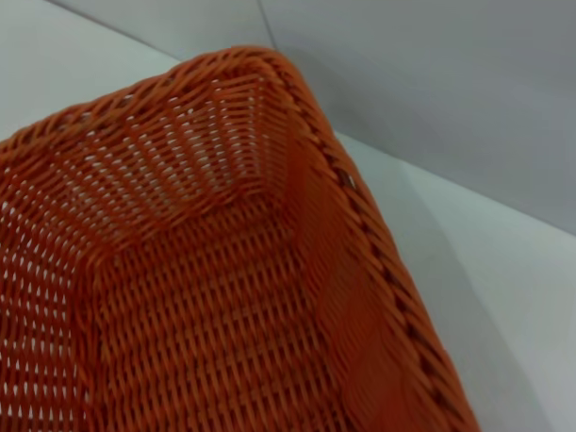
1. Straight-line distance, the basket at (206, 298) to the surface at (43, 187)?
~108 millimeters.
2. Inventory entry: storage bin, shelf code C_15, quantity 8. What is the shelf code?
C_15
3. How far into the scene is the surface at (43, 187), counting from the camera?
~315 millimeters.
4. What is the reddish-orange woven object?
A basket.
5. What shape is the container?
It is roughly rectangular with rounded corners.
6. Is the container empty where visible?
Yes, it looks empty.
